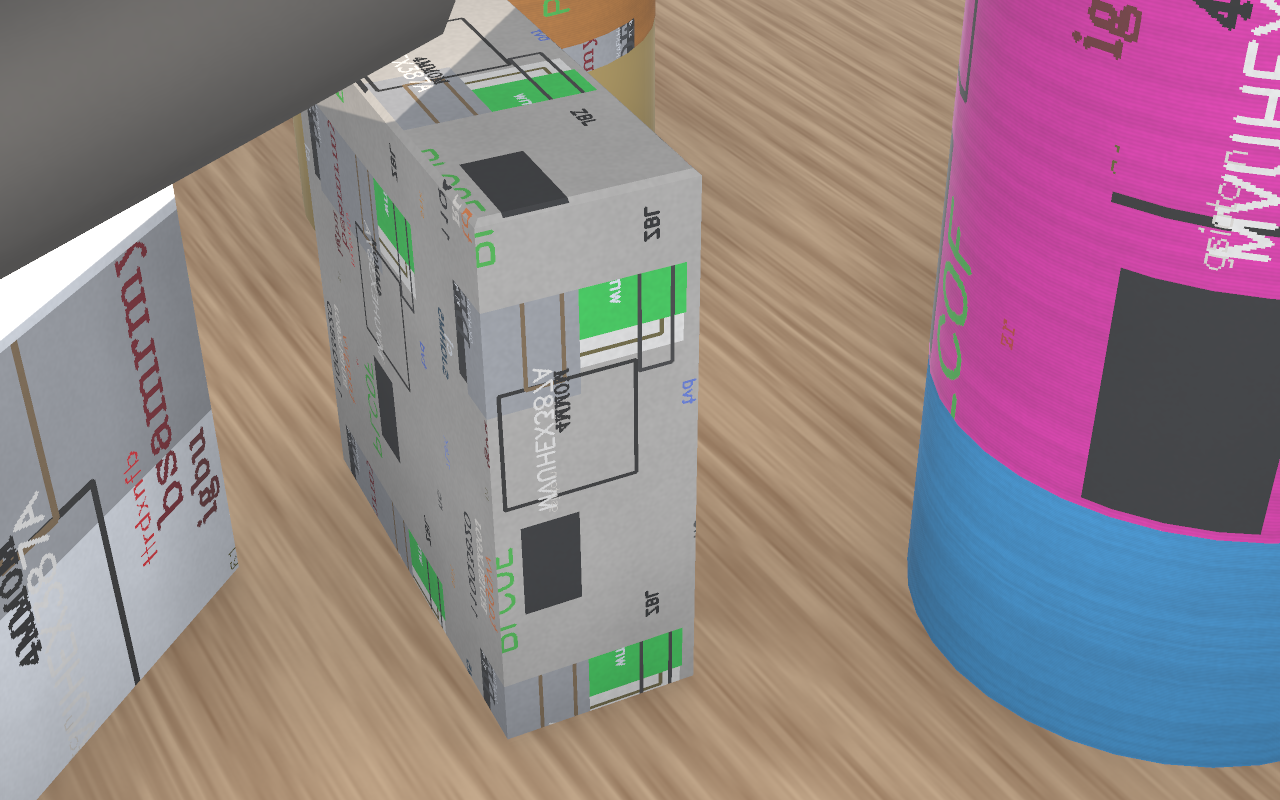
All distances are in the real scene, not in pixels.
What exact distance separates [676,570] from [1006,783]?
54 mm

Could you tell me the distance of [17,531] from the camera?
224 millimetres

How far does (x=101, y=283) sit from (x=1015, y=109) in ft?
0.387

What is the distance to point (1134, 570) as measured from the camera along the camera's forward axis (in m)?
0.229

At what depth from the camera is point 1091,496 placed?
0.227 metres

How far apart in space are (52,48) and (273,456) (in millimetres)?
195

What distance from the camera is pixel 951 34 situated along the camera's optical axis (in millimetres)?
453

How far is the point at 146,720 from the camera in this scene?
9.97 inches

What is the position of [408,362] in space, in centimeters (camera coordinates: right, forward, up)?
(-3.2, 24.5, 0.5)

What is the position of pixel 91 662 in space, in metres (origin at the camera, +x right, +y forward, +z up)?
(-0.076, 0.246, -0.036)

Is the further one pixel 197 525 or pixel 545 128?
pixel 197 525

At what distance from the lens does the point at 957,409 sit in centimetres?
24.3

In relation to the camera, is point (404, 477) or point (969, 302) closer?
point (969, 302)

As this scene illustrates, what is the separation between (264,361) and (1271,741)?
18.7 centimetres

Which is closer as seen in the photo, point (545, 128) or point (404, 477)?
point (545, 128)

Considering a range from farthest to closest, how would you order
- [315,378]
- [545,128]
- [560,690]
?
[315,378]
[560,690]
[545,128]

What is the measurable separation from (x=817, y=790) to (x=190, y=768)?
0.087 metres

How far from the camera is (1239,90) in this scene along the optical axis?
19.0 cm

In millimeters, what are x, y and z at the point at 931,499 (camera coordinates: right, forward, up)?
(42, 258, -14)

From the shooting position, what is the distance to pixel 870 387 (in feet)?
1.056

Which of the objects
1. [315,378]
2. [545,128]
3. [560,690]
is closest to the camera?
[545,128]

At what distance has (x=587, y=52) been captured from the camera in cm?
33.7

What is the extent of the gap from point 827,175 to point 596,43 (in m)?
0.074
